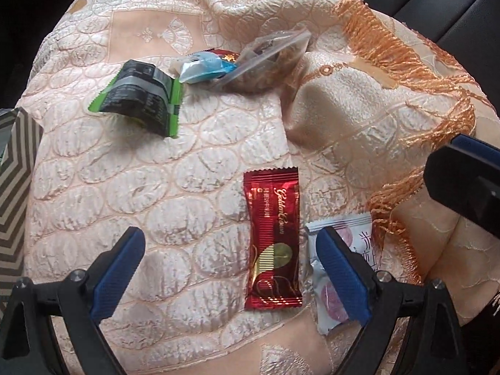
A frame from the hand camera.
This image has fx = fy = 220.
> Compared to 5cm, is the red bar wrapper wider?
no
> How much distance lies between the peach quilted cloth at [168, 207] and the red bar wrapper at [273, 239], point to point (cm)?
6
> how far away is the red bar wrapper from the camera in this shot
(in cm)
12
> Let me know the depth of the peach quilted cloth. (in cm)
13
